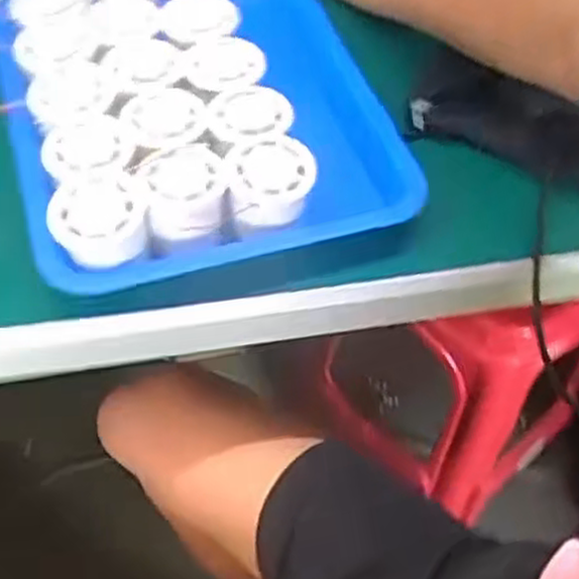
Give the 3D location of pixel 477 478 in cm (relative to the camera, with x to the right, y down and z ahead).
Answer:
(24.6, 24.8, 104.7)

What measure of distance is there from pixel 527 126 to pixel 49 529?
0.873 meters

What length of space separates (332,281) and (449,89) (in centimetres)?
19.6

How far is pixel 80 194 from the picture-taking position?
1.588 feet

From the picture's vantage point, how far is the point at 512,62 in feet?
2.100

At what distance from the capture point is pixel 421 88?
0.608 metres

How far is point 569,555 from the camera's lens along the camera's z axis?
0.387 m

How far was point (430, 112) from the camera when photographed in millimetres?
606

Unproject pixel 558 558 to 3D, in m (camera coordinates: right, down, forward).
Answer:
(0.131, 0.132, 0.393)

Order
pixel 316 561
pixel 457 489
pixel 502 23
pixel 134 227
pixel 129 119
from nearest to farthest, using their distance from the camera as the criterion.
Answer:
1. pixel 134 227
2. pixel 129 119
3. pixel 316 561
4. pixel 502 23
5. pixel 457 489

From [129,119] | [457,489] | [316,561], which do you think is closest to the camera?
[129,119]

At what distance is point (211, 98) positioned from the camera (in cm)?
55.5

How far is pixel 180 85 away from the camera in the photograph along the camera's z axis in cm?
55.3

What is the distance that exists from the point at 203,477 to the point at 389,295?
0.218m

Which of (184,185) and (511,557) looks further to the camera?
(511,557)

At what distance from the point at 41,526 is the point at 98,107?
781 mm

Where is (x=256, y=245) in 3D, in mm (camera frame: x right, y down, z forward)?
(-21, -28, 500)

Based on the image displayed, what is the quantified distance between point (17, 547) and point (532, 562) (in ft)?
2.645

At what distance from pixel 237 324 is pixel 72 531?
73.7 centimetres

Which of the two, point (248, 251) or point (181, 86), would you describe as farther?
point (181, 86)

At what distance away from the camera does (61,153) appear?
0.498 meters

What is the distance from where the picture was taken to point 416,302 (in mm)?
563

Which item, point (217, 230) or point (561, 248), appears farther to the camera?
point (561, 248)
